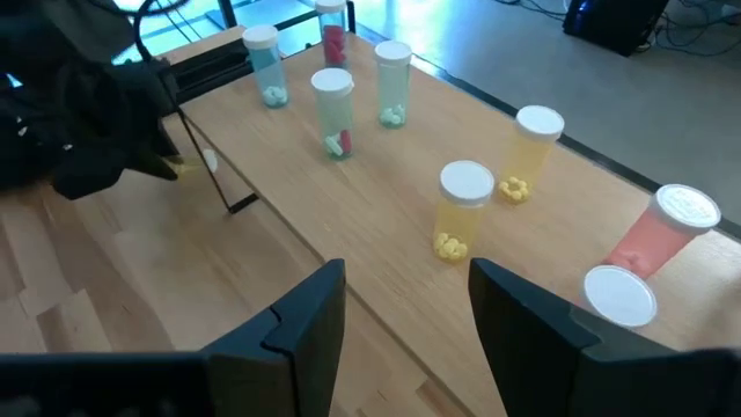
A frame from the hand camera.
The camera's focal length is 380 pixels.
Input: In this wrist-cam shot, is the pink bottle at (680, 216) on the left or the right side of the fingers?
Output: right
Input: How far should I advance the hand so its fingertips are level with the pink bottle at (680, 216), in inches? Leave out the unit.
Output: 2.4
